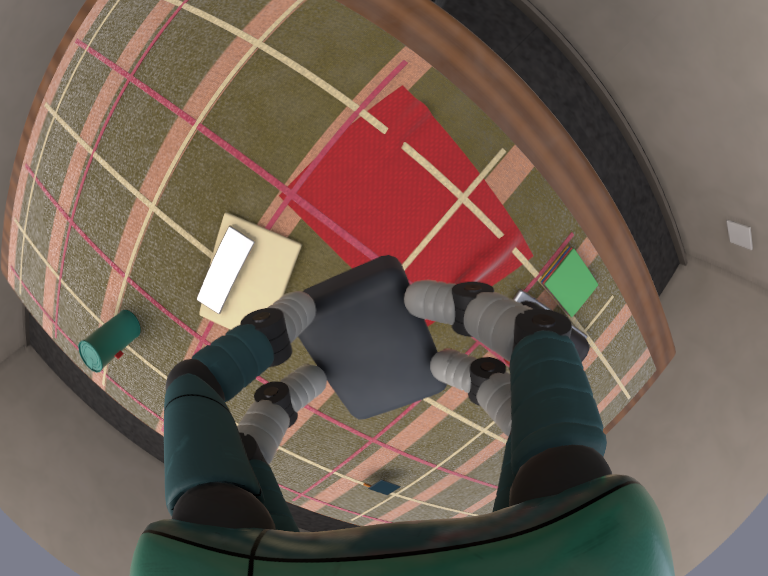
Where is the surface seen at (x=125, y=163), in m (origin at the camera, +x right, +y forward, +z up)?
(-0.402, 0.317, 0.194)

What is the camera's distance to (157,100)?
29.1cm

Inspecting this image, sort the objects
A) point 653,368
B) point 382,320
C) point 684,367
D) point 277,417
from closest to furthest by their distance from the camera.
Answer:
point 277,417
point 382,320
point 653,368
point 684,367

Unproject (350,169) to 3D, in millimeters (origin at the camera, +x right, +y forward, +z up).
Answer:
(-43, 363, 151)

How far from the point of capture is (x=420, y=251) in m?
0.407

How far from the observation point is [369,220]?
1.273ft

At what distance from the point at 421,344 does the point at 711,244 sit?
219.1 centimetres

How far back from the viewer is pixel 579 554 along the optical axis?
0.019 m

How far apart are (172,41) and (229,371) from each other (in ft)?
1.673

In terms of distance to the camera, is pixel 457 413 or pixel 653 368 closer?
pixel 457 413

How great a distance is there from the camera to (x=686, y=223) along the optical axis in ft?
3.818

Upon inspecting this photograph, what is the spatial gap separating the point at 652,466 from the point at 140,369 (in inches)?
82.45

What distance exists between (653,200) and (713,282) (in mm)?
706

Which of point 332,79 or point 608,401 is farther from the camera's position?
point 608,401

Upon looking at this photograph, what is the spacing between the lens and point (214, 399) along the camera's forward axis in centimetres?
6.2

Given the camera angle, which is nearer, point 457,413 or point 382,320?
point 382,320

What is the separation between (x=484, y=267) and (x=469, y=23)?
1.197m

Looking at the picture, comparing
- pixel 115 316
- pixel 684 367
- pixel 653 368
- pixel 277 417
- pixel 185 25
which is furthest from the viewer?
pixel 684 367

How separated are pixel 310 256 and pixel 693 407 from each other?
1.933 metres

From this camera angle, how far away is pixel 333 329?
0.443 ft

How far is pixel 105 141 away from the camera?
29.6 centimetres

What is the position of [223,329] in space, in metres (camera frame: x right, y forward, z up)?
(-0.253, 0.426, -0.065)

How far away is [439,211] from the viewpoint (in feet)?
1.282
